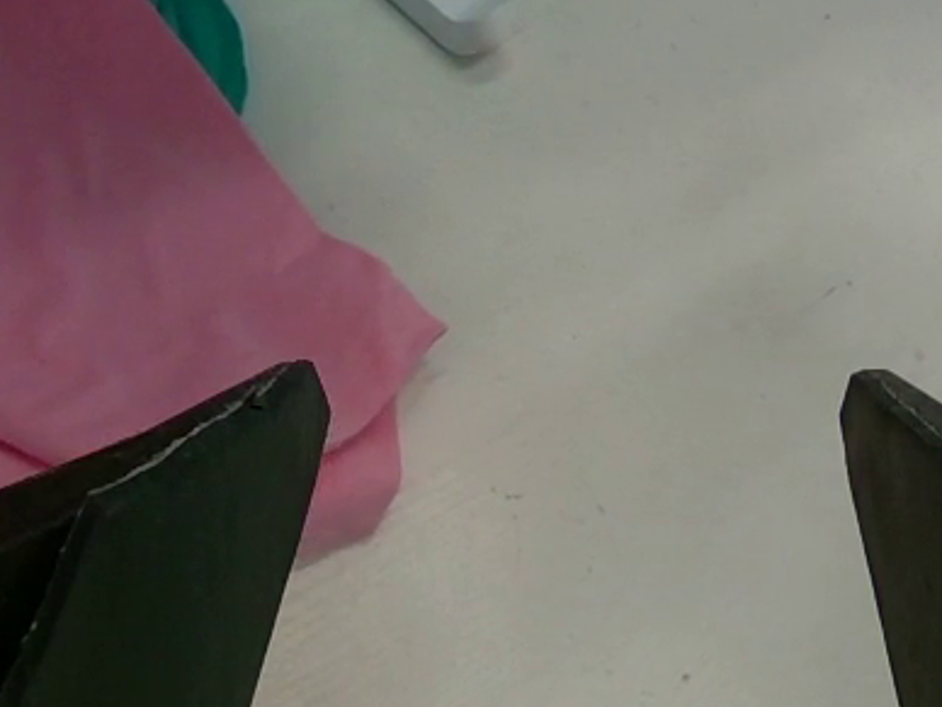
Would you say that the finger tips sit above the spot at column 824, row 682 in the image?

Yes.

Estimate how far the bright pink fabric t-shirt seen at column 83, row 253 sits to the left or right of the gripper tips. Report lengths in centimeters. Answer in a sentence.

In the left-right direction, the bright pink fabric t-shirt seen at column 83, row 253 is displaced from the claw by 15.8 cm to the left.

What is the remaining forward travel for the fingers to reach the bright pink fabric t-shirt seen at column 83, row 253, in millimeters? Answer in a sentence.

To be level with the bright pink fabric t-shirt seen at column 83, row 253, the gripper must still advance 108 mm.

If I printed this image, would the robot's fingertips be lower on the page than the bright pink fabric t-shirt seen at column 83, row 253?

Yes.

